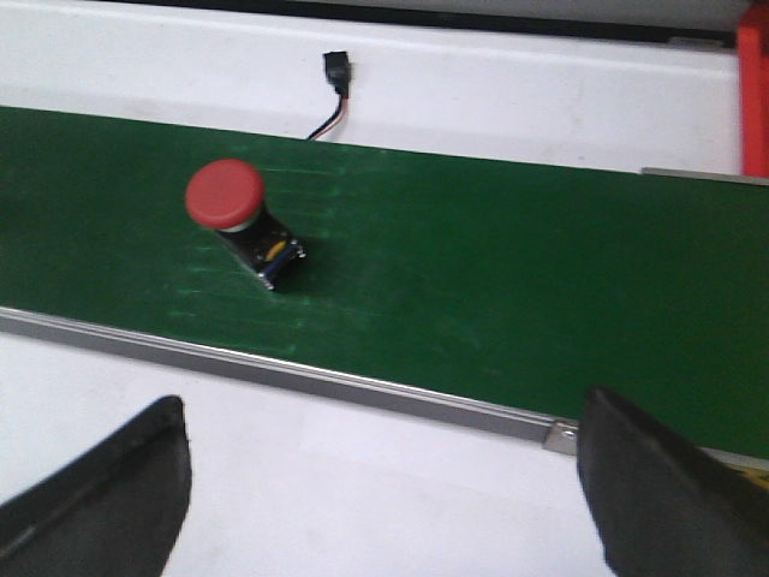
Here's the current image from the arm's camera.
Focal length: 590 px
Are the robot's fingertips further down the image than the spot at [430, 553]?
No
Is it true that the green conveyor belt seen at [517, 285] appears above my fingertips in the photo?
Yes
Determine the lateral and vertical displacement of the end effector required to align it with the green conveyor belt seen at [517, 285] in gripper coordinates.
Right 7.0 cm, down 4.8 cm
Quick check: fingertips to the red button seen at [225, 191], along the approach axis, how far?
16.5 cm
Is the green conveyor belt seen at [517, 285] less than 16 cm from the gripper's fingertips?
No
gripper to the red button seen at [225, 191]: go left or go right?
Left
